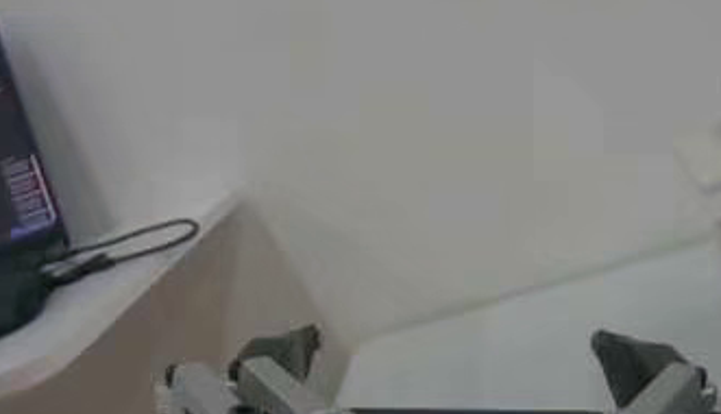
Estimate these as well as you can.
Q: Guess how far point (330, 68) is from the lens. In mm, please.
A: 709
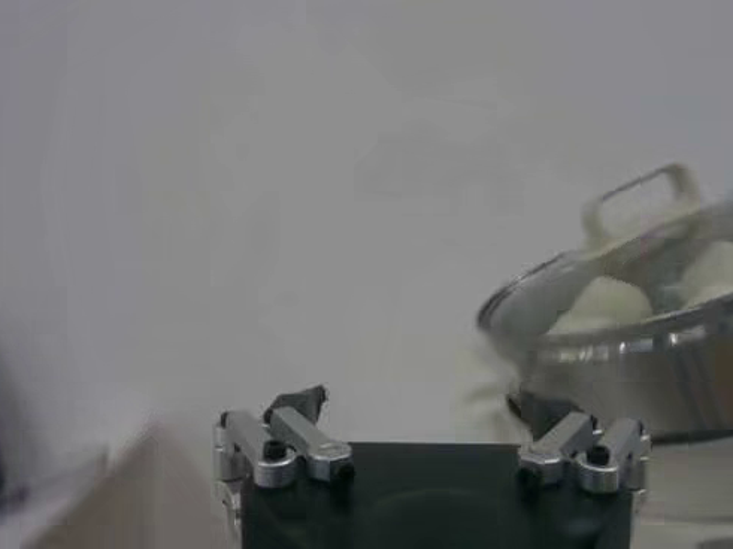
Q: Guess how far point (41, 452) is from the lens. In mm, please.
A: 694
